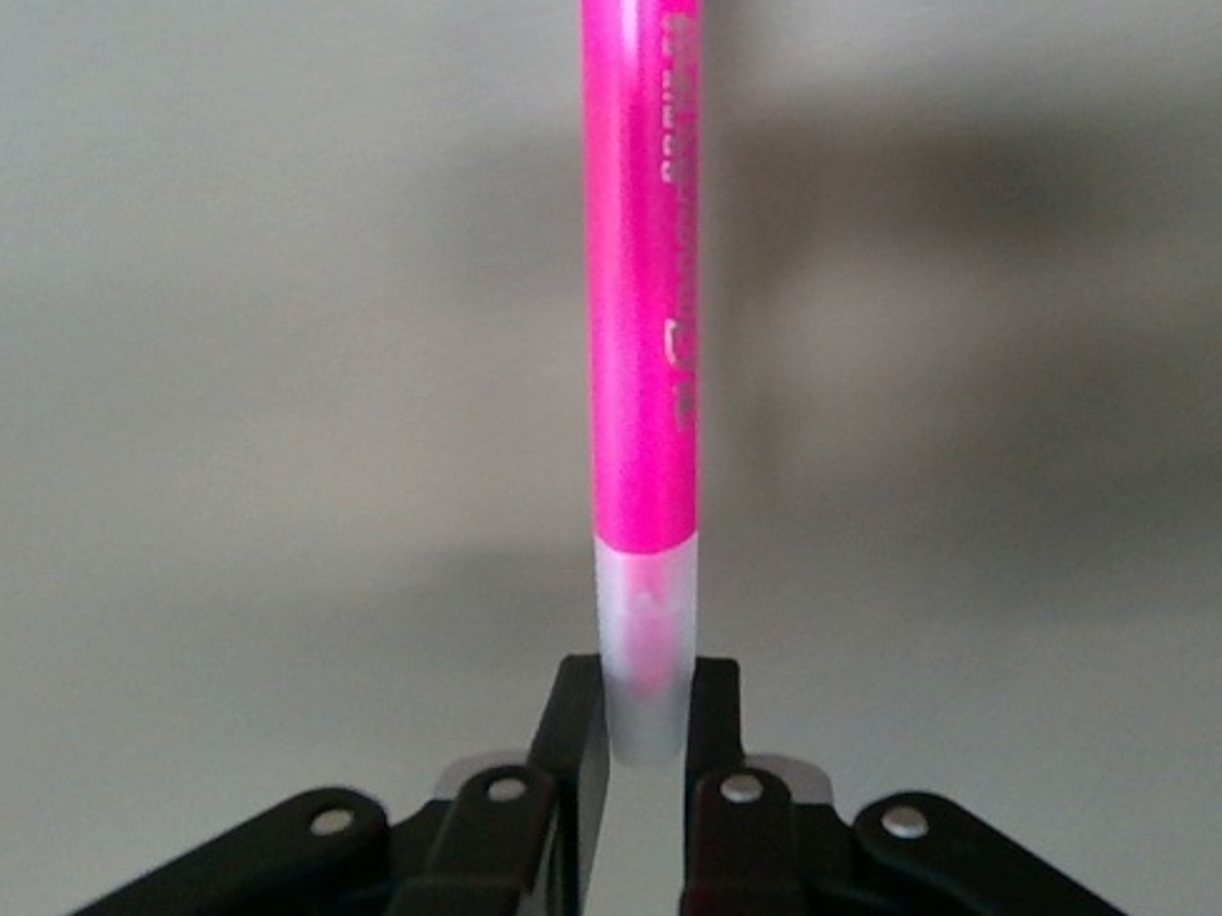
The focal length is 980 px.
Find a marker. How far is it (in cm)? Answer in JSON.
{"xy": [646, 239], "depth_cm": 12.3}
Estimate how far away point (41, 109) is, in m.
0.181
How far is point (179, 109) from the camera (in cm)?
17.9
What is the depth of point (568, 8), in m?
0.166
